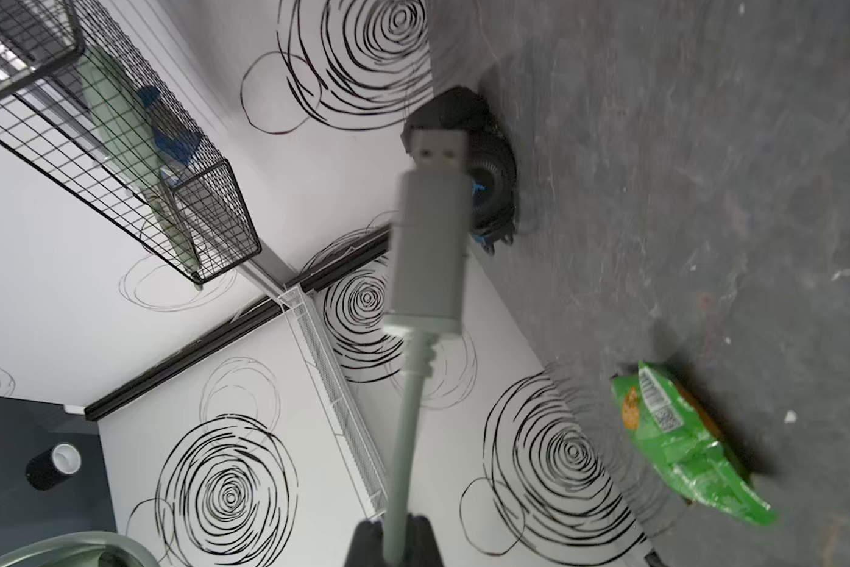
[request] How wide is the green snack bag, so I know how far to open the claw, in inches?
[reply] approximately 2.4 inches
